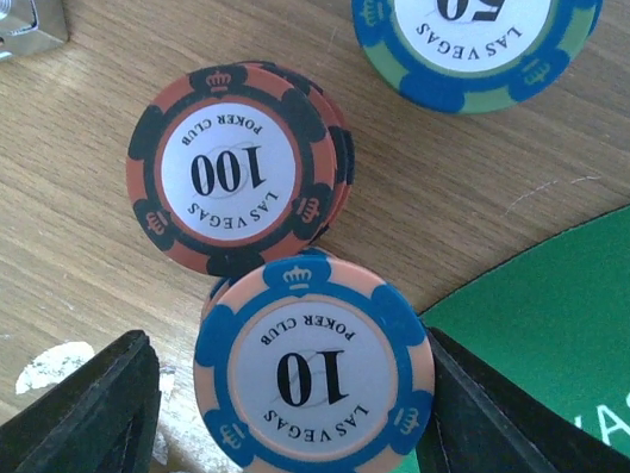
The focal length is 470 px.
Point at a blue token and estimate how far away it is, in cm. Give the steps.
Pixel: (475, 5)
Edge pixels: (351, 10), (596, 10)
Span in pixels = 596 − 351 = 245 px
Physical span ≈ 4.0 cm
Depth = focal length × physical span ÷ span in pixels = 470 × 4.0 ÷ 245 = 7.7 cm
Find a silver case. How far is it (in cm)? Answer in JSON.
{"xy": [10, 13], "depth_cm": 10.6}
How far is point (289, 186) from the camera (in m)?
0.086
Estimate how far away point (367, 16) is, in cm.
8.1
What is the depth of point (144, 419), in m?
0.089
